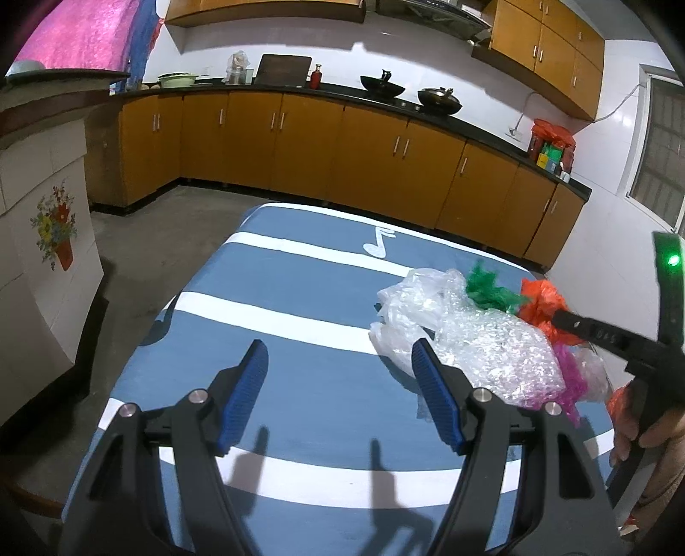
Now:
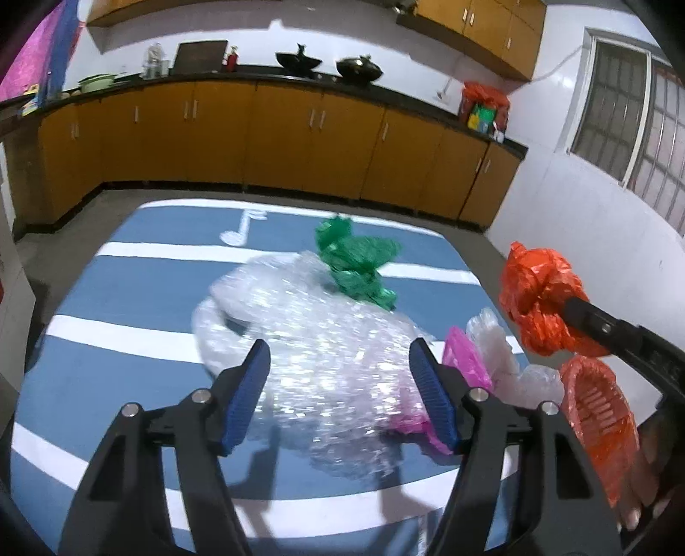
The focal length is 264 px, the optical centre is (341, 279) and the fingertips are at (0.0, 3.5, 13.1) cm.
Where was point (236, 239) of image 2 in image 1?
[379, 252]
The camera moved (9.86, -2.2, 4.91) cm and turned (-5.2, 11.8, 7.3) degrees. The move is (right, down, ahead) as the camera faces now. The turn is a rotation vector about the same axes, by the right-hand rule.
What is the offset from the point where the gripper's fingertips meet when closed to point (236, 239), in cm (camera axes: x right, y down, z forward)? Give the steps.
Match in image 1: (379, 252)
Lens distortion: too large to triangulate
Estimated depth ≈ 31.4 cm
Right of the camera ≈ -13.3 cm
Down from the camera ≈ -5.1 cm
From the fingertips = (right, down, depth) - fingertips = (-13.3, -5.1, 31.4) - (0.0, 3.5, 13.1) = (-13.3, -8.6, 18.3) cm
Between the fingers? no
